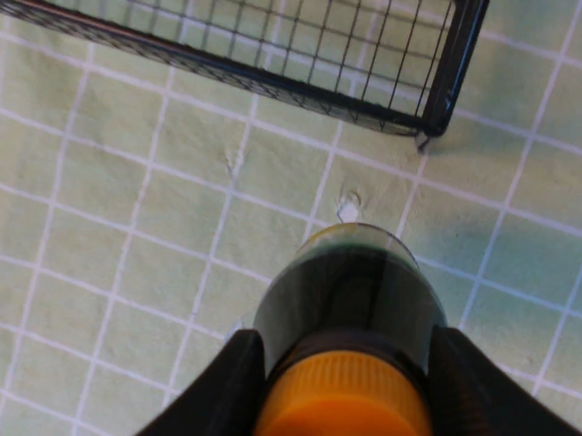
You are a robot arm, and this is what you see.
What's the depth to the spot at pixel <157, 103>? about 0.312 m
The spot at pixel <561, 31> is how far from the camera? about 0.289 m
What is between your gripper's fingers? A container with an orange lid
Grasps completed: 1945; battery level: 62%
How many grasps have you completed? 1945 grasps
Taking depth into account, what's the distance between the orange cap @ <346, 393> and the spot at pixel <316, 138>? about 0.230 m
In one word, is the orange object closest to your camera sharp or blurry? Blurry
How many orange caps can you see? There is one orange cap.
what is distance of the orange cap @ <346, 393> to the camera about 0.095 m
